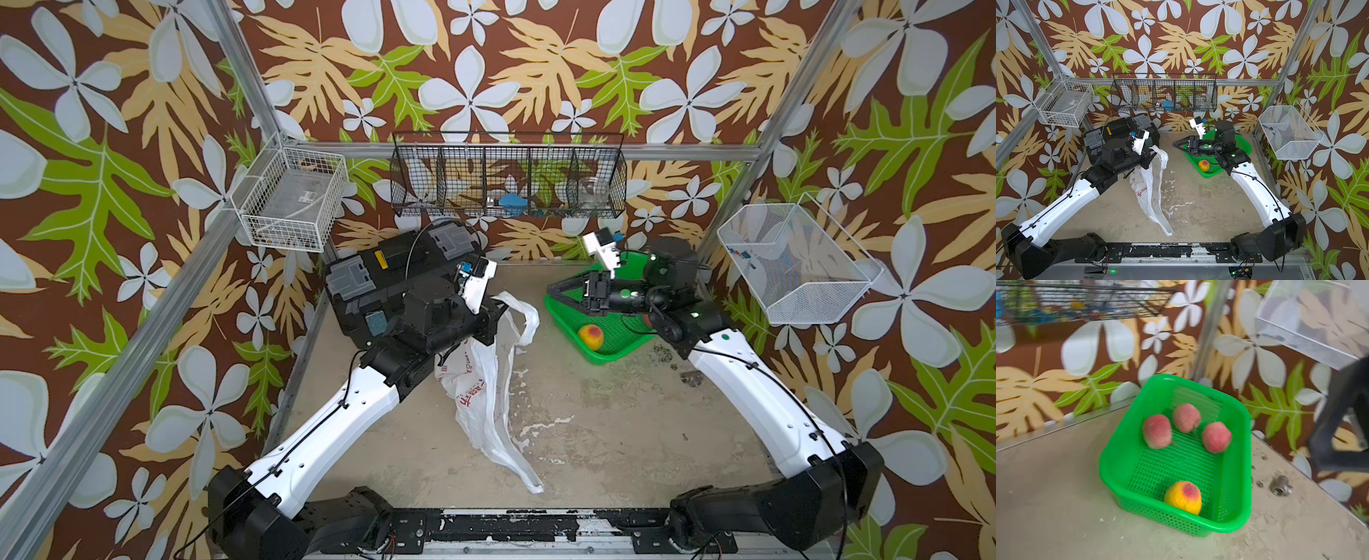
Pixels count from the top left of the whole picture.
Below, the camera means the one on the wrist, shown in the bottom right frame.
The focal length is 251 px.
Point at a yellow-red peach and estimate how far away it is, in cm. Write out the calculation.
Position in the image: (1183, 497)
Opposite edges: (1168, 489), (1202, 502)
Size in pixels = √((1202 − 1168)² + (502 − 489)²) = 36 px
Real size ≈ 6.4 cm
Depth = focal length × real size / size in pixels = 251 × 6.4 / 36 = 44.6 cm
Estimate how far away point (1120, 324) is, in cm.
57.2
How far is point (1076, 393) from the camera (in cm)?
59.7
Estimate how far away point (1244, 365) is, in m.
0.774
